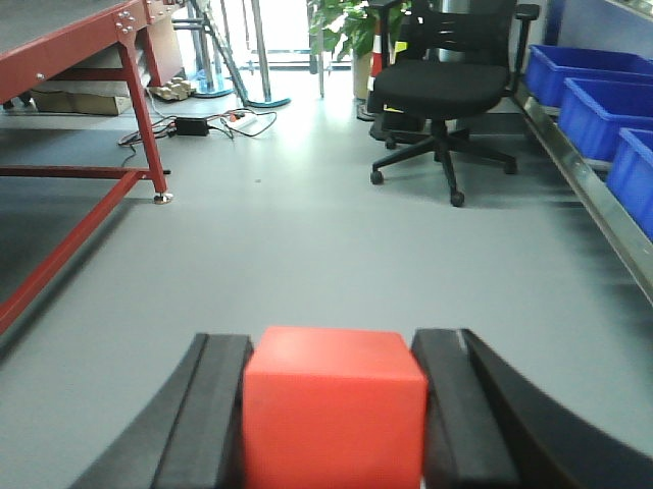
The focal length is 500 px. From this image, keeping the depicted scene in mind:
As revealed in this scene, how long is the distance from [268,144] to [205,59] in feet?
3.240

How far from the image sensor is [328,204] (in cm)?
208.3

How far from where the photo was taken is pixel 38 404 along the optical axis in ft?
4.175

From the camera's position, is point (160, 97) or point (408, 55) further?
point (160, 97)

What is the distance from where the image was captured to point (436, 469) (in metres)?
0.086

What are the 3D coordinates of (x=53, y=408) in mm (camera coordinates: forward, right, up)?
(1265, -676, -451)

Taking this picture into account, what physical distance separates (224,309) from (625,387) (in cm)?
109.8

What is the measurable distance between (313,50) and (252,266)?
1.779 m

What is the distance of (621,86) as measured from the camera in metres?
1.678

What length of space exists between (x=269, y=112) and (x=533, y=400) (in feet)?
9.971

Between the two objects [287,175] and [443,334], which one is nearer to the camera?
[443,334]

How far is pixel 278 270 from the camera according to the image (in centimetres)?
171.5

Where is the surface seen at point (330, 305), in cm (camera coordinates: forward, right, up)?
(155.4, 1.1, -24.2)

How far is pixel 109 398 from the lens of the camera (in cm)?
128.4

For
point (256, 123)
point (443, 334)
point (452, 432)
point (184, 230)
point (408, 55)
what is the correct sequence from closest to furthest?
1. point (452, 432)
2. point (443, 334)
3. point (184, 230)
4. point (408, 55)
5. point (256, 123)

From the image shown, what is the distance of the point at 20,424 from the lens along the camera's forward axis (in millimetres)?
1227

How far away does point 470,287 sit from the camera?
1601mm
